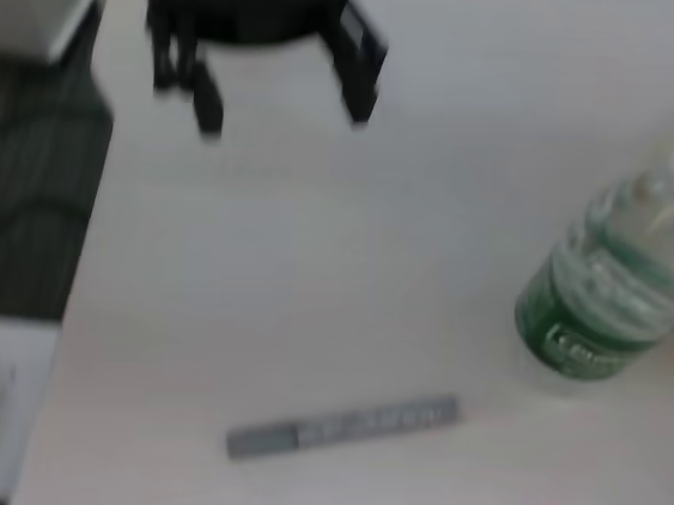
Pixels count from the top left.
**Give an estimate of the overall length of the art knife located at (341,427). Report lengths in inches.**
4.5 inches, roughly.

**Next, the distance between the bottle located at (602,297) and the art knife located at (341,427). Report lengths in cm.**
Looks like 13.6 centimeters.

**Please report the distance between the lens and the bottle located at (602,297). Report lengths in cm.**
Around 28.8 centimeters.

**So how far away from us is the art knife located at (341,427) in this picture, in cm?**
That's 35.2 centimeters.

